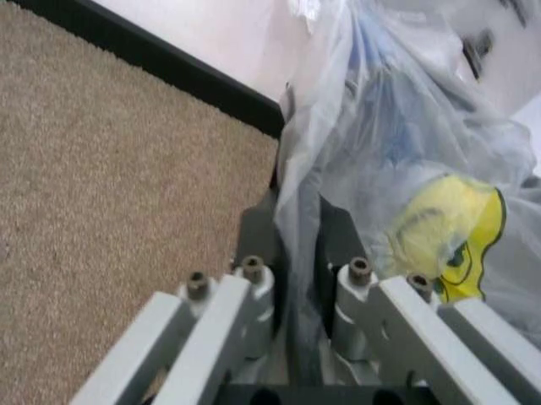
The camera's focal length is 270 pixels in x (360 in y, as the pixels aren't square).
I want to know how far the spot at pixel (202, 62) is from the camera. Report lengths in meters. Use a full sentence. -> The spot at pixel (202, 62) lies at roughly 0.383 meters from the camera.
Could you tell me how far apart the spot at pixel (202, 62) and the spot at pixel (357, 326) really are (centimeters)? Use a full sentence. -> The 3D distance between the spot at pixel (202, 62) and the spot at pixel (357, 326) comes to 36.5 centimeters.
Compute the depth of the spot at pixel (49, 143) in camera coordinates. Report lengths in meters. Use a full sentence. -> The camera is separated from the spot at pixel (49, 143) by 0.309 meters.
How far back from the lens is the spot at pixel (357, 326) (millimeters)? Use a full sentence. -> Seen from the camera, the spot at pixel (357, 326) lies at a depth of 89 millimeters.
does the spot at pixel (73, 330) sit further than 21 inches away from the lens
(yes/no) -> no
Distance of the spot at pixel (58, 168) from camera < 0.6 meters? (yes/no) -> yes
